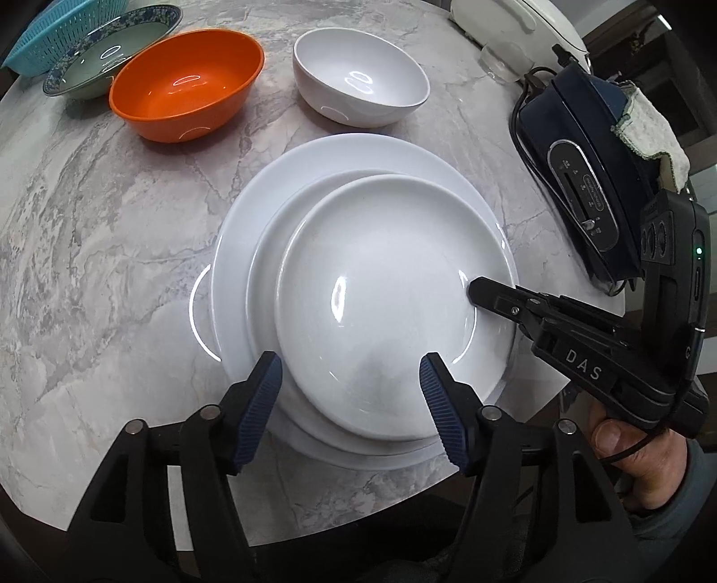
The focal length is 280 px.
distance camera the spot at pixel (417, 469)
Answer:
17.0 cm.
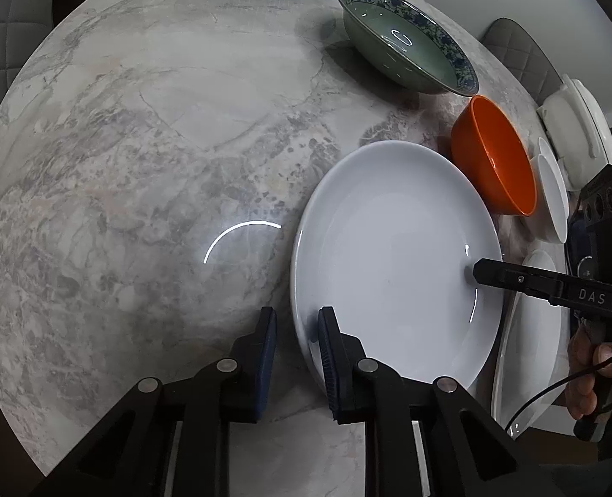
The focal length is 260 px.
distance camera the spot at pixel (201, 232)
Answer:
12.3 cm.
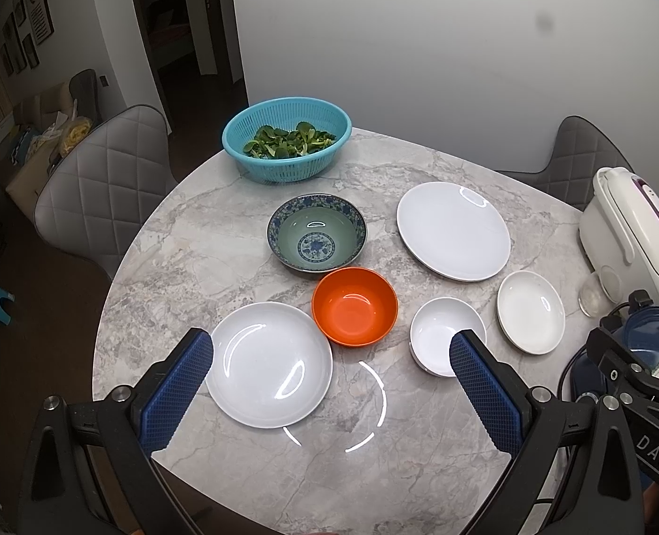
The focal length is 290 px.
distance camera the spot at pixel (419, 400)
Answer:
34.9 cm.
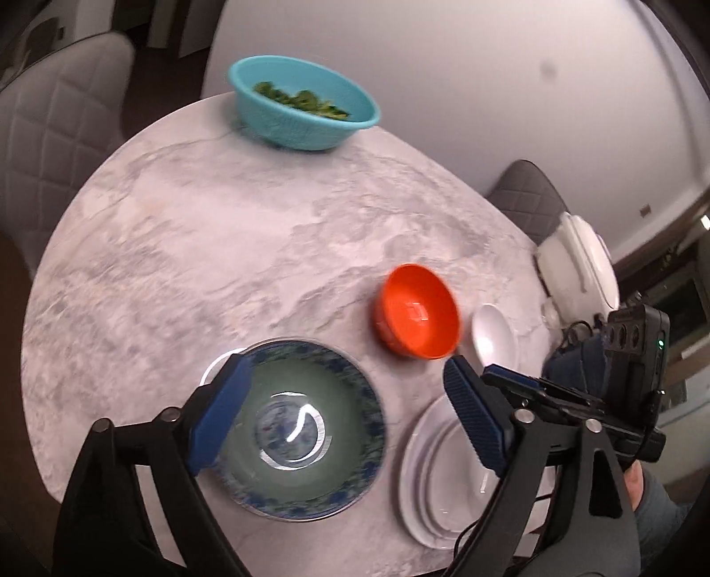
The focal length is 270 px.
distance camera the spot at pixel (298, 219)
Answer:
32.8 cm.
